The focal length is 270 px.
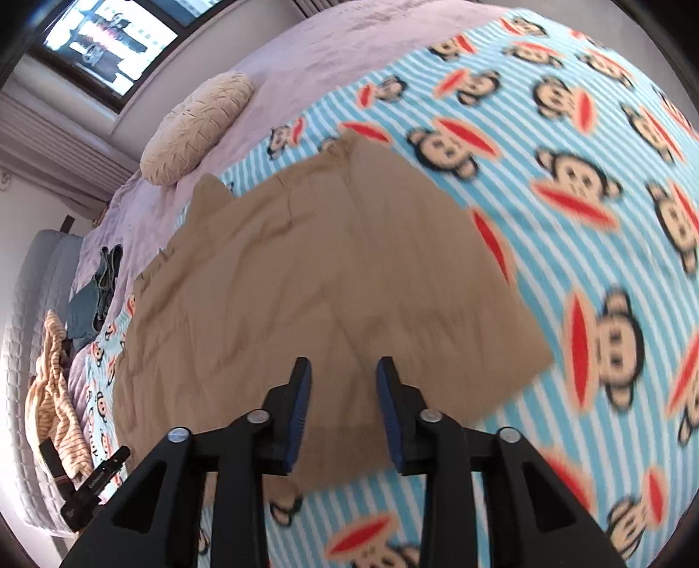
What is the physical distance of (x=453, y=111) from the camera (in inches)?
8.21

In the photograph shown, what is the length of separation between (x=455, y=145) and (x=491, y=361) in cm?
19.1

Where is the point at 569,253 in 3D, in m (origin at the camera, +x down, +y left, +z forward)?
(-0.032, -0.163, 0.138)

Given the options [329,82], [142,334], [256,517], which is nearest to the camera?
[256,517]

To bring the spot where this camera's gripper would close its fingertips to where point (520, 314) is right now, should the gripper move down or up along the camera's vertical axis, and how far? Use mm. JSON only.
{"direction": "up", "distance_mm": 27}

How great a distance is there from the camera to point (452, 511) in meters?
0.042

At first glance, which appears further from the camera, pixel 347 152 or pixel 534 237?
pixel 347 152

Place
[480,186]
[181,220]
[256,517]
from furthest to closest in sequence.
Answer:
[181,220] → [480,186] → [256,517]

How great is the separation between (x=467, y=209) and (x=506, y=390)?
136 mm

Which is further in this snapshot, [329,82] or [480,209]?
[329,82]

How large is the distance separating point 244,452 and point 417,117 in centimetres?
30.7

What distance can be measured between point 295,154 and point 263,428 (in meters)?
0.322

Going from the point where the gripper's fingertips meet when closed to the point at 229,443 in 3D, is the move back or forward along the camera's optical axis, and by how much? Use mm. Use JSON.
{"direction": "back", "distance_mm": 66}

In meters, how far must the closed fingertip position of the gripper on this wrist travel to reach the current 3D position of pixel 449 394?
0.061

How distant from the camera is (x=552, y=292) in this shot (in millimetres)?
142

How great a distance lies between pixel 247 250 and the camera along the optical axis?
0.701 ft

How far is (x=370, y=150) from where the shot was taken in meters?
0.202

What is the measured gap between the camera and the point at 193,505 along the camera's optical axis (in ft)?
0.160

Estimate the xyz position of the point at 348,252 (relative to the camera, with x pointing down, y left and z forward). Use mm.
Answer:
(-31, -4, 178)

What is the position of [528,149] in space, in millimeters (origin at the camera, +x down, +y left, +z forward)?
(-130, -162, 164)

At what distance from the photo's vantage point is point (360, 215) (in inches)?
7.24

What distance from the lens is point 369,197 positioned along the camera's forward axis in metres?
0.186

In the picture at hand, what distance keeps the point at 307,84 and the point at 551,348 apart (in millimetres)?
516

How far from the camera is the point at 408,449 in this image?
0.222 ft

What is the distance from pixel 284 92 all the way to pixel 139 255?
1.684 ft

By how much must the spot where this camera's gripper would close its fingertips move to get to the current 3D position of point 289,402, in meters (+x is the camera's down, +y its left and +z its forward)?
(0.000, 0.020, -0.042)

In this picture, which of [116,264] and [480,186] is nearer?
[480,186]
